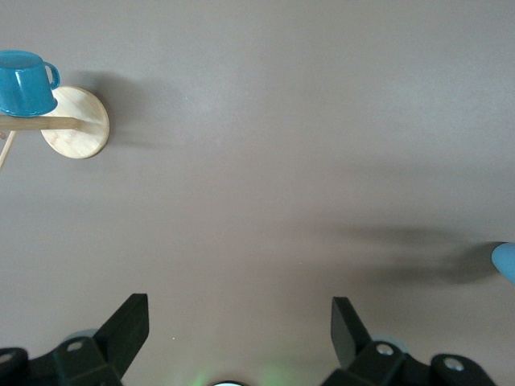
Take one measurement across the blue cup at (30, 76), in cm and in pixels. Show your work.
Actual size ≈ 8.8 cm
Edges: (30, 52), (30, 116)
Size in pixels = 116 - 52 = 64 px
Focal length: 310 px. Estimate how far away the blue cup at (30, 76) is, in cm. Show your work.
Depth = focal length × actual size / size in pixels = 310 × 8.8 / 64 = 42.6 cm
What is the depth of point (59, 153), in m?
0.598
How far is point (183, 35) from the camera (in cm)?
53.6
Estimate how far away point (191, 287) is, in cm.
64.3
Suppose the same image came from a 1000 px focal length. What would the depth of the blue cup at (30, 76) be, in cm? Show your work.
Depth = focal length × actual size / size in pixels = 1000 × 8.8 / 64 = 137.5 cm
